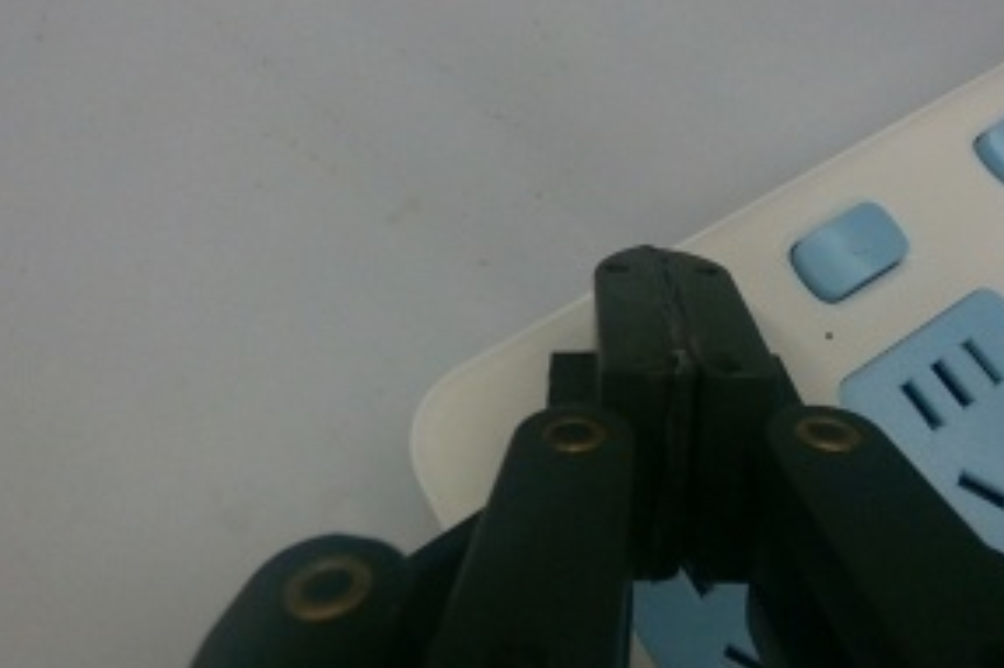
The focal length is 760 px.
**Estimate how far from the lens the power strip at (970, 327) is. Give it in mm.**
About 117mm

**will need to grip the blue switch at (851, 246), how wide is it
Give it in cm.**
About 1.1cm

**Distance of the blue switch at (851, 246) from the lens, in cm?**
About 12.0cm

